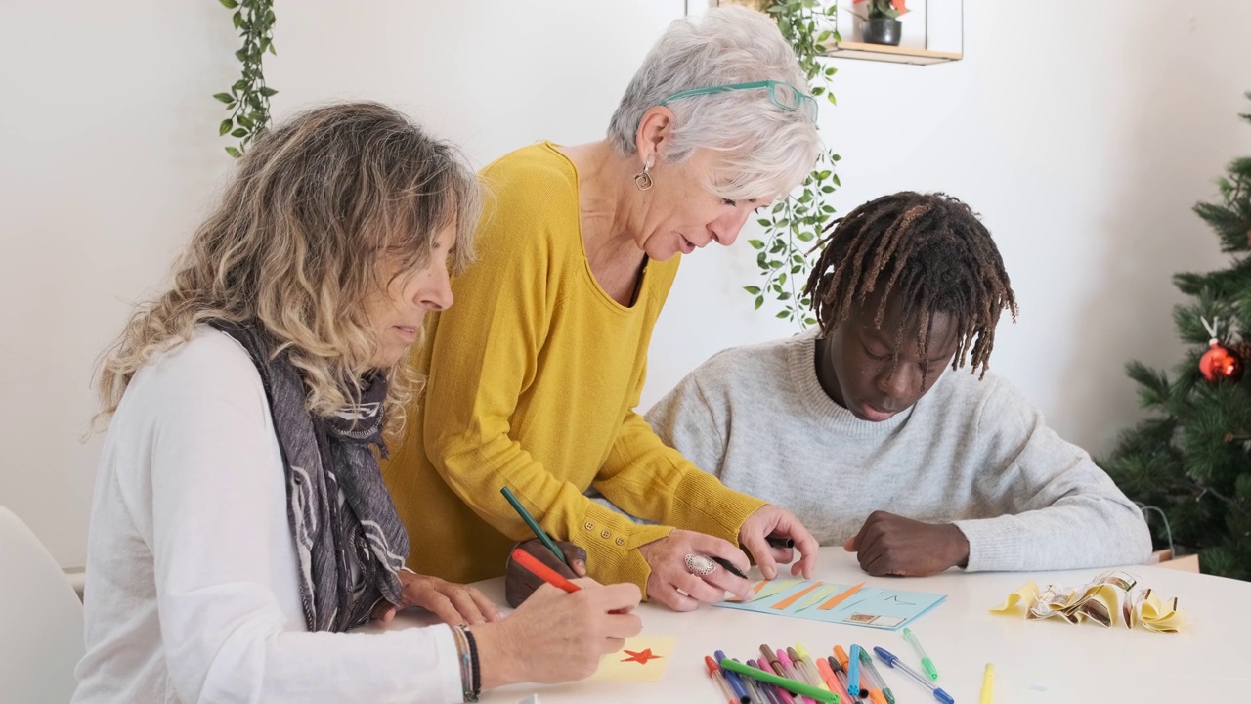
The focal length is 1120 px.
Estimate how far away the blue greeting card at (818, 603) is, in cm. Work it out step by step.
Edges: (718, 605), (946, 596)
Real size across the view ≈ 28.0 cm
Size in the image = sqrt((946 - 718)^2 + (605 - 596)^2) = 228 px
Depth = focal length * real size / size in the image = 1120 * 28.0 / 228 = 137.5 cm
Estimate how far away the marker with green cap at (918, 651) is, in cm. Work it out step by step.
Edges: (904, 627), (936, 681)
Real size across the view ≈ 6.5 cm
Size in the image = sqrt((936 - 904)^2 + (681 - 627)^2) = 63 px
Depth = focal length * real size / size in the image = 1120 * 6.5 / 63 = 115.6 cm
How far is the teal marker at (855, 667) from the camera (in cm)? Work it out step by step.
Edges: (854, 644), (854, 697)
Real size across the view ≈ 5.2 cm
Size in the image = 697 - 644 = 53 px
Depth = focal length * real size / size in the image = 1120 * 5.2 / 53 = 109.9 cm
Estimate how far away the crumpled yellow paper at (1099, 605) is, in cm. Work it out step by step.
Edges: (998, 605), (1185, 624)
Real size across the view ≈ 22.4 cm
Size in the image = sqrt((1185 - 998)^2 + (624 - 605)^2) = 188 px
Depth = focal length * real size / size in the image = 1120 * 22.4 / 188 = 133.4 cm
